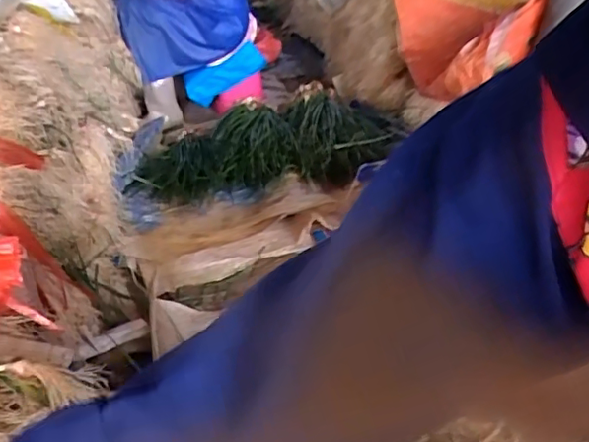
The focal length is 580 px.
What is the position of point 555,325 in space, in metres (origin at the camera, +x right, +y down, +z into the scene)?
(0.120, 0.048, 0.276)

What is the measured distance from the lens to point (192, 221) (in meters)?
1.449

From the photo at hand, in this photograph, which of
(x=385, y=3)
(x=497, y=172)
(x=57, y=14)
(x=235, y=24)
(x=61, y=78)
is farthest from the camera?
(x=235, y=24)

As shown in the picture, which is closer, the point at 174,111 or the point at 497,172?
the point at 497,172

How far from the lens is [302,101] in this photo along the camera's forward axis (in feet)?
6.523

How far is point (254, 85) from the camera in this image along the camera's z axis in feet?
8.925

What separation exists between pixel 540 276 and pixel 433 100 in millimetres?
1433

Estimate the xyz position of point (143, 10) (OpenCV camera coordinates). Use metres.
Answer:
(-0.514, -0.718, 1.942)

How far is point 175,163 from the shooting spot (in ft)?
5.305

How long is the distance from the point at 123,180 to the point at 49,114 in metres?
0.544

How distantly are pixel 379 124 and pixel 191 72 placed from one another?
0.843 meters

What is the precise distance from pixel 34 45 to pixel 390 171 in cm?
107.7

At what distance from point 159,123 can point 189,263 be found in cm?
69.9

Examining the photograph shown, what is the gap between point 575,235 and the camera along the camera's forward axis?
0.825 feet

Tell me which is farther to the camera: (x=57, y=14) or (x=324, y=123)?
(x=324, y=123)

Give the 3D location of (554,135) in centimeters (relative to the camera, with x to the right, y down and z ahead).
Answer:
(9.8, -3.2, 22.6)

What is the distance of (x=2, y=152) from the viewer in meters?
0.802

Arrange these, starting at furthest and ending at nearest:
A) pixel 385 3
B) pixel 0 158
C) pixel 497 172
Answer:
1. pixel 385 3
2. pixel 0 158
3. pixel 497 172

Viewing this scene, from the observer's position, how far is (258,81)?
107.13 inches

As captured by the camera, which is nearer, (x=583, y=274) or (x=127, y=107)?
(x=583, y=274)

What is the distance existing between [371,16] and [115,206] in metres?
1.312

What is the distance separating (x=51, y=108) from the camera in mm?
982

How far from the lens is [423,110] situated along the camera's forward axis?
169.9 centimetres
